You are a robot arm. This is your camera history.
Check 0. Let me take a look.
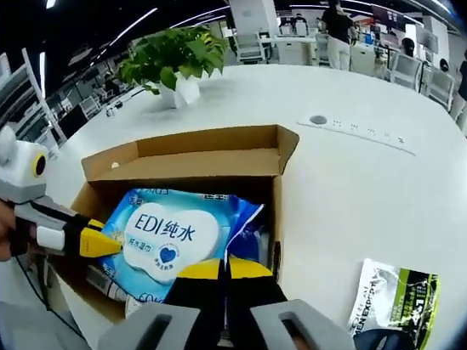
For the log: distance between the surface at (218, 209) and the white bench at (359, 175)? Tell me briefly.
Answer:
23.4 cm
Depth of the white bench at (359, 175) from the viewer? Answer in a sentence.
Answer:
Its depth is about 23.5 cm.
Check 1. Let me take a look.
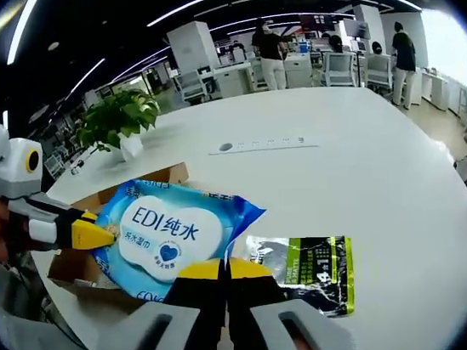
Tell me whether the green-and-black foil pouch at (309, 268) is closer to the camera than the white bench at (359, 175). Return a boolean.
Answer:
true
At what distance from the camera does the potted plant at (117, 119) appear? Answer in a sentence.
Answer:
The camera is 55.2 cm from the potted plant at (117, 119).
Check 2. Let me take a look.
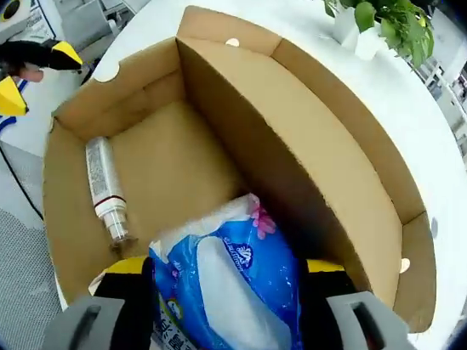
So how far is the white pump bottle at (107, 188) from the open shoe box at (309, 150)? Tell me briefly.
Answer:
Close to 17.8 cm.
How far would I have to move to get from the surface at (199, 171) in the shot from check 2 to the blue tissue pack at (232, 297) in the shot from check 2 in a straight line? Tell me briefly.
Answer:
~11.4 cm
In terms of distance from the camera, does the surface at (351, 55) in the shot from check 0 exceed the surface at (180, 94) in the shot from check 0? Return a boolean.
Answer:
true
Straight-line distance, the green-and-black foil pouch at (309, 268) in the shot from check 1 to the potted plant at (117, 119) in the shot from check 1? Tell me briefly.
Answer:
Just about 72.2 cm.
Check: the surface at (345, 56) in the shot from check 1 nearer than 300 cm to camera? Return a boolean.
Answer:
true
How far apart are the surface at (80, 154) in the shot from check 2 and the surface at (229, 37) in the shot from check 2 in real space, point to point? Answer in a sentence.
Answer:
They're about 21.9 cm apart.
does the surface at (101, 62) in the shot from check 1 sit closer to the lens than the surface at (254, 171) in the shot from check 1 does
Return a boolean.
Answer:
false
